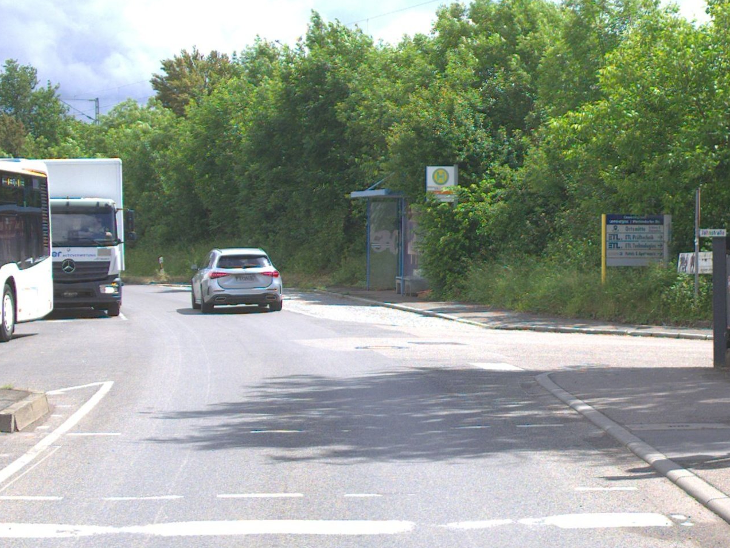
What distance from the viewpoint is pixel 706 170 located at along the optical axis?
3998cm

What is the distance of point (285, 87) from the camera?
7851 cm

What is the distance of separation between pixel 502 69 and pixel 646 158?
10606 mm

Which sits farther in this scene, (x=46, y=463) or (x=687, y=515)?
(x=46, y=463)

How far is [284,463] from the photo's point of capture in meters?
13.6

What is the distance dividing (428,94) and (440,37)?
6.17 feet

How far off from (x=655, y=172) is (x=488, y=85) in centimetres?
1077

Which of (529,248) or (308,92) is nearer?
(529,248)

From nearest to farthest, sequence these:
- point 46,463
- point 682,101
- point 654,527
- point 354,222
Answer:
point 654,527 < point 46,463 < point 682,101 < point 354,222

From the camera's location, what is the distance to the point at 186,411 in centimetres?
1789

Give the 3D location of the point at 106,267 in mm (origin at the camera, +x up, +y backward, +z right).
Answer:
(153, -43179, -5651)

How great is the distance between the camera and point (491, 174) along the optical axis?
1994 inches

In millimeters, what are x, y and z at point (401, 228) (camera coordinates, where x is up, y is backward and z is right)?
(1324, -57081, 1073)

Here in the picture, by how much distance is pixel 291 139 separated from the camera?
2698 inches

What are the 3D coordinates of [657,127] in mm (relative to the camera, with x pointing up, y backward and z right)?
(3029, -40600, 6063)

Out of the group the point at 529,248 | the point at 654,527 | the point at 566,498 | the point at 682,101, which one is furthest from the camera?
the point at 529,248

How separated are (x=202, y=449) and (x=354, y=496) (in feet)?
9.42

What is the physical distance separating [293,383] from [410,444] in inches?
275

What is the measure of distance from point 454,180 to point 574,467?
1474 inches

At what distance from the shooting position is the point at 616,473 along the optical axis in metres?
12.7

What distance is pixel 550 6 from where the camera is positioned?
176 ft

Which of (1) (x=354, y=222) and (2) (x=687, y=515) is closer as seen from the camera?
(2) (x=687, y=515)

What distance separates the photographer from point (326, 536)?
10.2 meters
